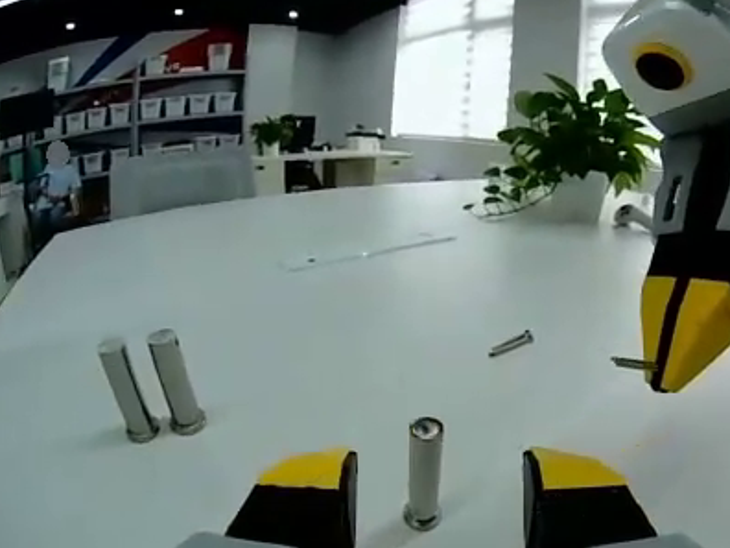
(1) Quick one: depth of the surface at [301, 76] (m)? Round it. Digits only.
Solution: 5.2
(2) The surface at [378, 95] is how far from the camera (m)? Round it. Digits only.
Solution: 4.5
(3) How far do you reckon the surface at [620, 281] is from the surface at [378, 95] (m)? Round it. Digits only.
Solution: 4.7
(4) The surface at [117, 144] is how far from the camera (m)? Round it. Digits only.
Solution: 4.1
